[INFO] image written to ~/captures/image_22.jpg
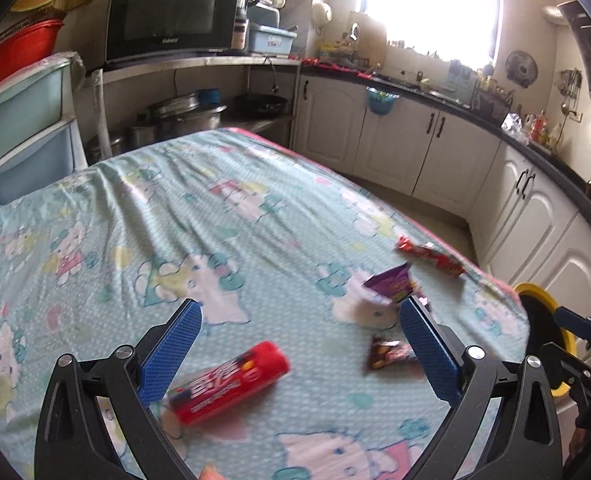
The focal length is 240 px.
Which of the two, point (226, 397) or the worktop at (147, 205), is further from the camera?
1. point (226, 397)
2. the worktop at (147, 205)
2. the worktop at (147, 205)
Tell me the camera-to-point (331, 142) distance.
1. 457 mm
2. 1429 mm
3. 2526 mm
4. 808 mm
2. 1429 mm
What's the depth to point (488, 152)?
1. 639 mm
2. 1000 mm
2. 1000 mm
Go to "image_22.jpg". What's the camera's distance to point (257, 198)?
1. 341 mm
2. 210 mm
1. 341 mm
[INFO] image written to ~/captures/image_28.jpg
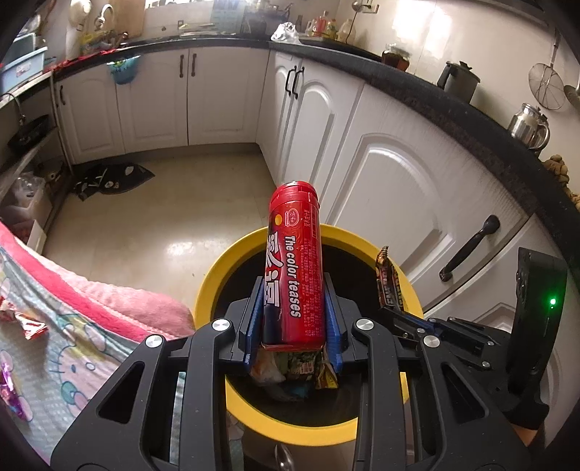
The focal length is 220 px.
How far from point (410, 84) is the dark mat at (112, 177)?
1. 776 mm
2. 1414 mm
2. 1414 mm
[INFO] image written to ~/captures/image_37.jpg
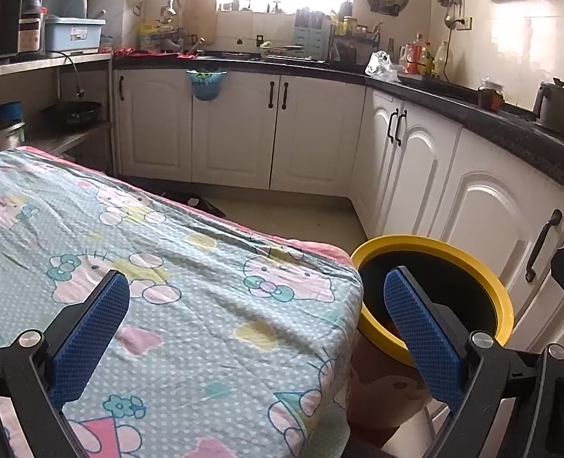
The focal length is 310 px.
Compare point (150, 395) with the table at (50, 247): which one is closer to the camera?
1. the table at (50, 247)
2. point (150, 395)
2. point (150, 395)
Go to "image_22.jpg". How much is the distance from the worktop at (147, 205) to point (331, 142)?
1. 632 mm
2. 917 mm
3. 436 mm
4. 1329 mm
4. 1329 mm
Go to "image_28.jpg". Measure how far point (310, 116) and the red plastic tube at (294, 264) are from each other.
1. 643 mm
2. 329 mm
1. 643 mm
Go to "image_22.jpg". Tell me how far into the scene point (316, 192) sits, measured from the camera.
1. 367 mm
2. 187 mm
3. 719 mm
1. 367 mm
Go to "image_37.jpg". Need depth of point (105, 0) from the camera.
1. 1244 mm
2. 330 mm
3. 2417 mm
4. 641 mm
1. 1244 mm
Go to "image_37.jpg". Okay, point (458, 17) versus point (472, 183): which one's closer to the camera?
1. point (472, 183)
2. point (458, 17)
1. point (472, 183)
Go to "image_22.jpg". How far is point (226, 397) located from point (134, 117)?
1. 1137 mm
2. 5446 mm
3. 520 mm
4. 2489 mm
1. 1137 mm
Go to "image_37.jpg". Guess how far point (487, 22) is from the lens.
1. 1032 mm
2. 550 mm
1. 1032 mm
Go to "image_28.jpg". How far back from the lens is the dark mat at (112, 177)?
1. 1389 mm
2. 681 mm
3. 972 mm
3. 972 mm
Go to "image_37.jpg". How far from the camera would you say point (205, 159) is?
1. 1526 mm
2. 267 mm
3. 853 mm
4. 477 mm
1. 1526 mm
